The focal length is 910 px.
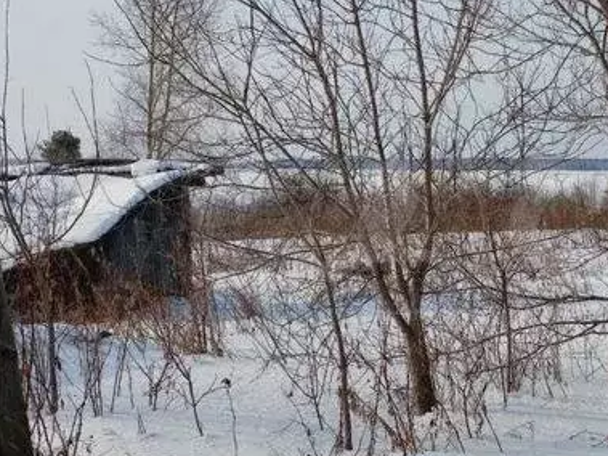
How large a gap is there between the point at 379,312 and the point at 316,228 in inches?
42.8

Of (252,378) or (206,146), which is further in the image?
(252,378)

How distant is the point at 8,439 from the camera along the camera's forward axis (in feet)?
11.5

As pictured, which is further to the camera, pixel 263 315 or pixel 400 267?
pixel 263 315

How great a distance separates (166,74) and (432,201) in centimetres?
205

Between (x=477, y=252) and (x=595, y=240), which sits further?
(x=595, y=240)

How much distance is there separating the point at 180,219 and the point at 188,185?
3873 millimetres

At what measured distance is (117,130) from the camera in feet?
24.3

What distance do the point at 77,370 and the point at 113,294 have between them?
48.4 inches

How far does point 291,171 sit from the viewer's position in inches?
224

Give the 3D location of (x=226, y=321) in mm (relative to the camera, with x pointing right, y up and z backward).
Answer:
(-803, -1002, -9850)

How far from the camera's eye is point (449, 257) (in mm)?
5891

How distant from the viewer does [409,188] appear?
220 inches

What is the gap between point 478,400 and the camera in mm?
5426

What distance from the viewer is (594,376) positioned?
7017 mm

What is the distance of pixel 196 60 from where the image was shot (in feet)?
18.1

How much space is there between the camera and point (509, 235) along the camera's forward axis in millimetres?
6616

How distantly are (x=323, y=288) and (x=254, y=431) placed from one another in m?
1.08

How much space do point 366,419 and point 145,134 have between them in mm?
2169

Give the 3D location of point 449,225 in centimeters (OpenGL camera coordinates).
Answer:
(97, 2, -600)

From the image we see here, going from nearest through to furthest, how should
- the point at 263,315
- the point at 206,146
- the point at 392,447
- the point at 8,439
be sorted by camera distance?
the point at 8,439 < the point at 392,447 < the point at 206,146 < the point at 263,315

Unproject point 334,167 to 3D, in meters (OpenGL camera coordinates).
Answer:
(0.19, 0.37, -5.56)

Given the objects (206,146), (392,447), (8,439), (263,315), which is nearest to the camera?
(8,439)
